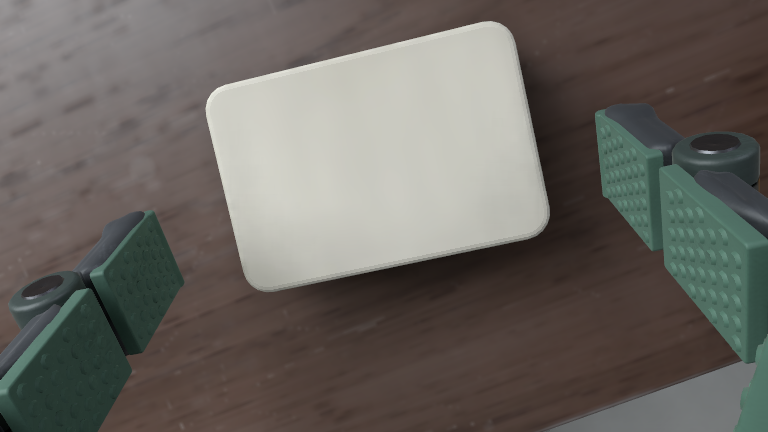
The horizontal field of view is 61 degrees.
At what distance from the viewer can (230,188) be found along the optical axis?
0.20 m

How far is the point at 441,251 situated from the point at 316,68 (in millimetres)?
66

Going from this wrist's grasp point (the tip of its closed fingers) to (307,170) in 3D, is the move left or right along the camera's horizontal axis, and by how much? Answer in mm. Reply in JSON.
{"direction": "left", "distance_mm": 21}

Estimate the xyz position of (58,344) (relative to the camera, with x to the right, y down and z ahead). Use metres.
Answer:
(-0.065, 0.025, 0.128)

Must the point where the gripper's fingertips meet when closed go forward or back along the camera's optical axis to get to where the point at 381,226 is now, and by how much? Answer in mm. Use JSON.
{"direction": "forward", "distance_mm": 24}

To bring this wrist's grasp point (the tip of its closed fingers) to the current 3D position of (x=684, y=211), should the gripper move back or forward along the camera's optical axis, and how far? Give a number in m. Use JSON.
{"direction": "back", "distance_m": 0.051}

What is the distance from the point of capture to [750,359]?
0.358 feet

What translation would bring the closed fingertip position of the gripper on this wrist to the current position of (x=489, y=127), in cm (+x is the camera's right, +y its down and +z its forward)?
(3.3, -2.5, 1.8)

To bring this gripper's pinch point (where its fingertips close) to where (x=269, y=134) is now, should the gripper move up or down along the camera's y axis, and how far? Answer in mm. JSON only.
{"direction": "up", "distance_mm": 24}

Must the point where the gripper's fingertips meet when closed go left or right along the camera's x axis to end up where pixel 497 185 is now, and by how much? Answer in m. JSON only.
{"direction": "right", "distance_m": 0.035}

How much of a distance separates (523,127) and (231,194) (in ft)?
0.29

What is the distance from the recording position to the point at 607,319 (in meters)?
0.22

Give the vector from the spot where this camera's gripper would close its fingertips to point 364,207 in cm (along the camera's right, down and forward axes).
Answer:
(-0.4, -0.2, 2.4)

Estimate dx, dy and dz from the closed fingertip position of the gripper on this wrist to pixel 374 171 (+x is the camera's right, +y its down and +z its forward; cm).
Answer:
(-0.1, -1.3, 2.2)

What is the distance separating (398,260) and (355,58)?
61 millimetres

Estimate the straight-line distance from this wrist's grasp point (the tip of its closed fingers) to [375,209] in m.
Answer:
0.02

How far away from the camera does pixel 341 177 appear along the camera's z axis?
194 millimetres

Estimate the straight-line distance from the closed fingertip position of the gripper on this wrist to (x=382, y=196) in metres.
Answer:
0.02

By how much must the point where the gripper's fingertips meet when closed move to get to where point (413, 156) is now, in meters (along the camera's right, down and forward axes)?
(0.011, -0.017, 0.021)

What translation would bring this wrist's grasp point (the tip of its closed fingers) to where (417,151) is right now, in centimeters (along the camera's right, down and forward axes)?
(1.2, -1.9, 2.1)
